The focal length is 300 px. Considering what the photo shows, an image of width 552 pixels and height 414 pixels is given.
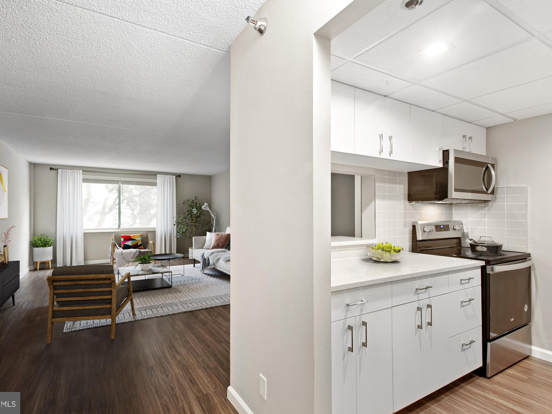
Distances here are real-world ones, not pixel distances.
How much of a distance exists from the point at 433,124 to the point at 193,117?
8.24 ft

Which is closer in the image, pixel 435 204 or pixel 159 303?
pixel 435 204

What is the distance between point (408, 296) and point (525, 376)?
1.51 m

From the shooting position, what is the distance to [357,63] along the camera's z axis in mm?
1975

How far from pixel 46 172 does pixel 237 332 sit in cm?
719

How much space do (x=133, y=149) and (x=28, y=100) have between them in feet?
7.32

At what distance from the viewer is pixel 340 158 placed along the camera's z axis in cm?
238

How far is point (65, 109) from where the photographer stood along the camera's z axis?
3176mm

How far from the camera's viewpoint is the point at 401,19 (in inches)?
61.1

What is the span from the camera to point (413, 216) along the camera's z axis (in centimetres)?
313

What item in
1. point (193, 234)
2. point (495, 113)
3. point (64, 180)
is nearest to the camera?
point (495, 113)

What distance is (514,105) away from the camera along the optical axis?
8.91 feet

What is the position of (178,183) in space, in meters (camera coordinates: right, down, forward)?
(-2.75, -0.64, 8.38)

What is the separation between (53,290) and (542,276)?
4638 mm

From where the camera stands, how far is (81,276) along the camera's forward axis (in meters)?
2.86

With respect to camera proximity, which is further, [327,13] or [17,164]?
[17,164]

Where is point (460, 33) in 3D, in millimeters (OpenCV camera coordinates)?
(987, -928, 1668)

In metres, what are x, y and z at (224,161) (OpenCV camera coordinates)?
(-1.13, -0.98, 6.54)

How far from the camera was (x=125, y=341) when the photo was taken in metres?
2.97

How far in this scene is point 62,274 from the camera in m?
2.84

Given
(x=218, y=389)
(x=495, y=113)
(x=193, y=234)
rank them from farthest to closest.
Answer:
1. (x=193, y=234)
2. (x=495, y=113)
3. (x=218, y=389)

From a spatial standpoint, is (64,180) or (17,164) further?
(64,180)

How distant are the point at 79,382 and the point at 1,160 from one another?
395cm
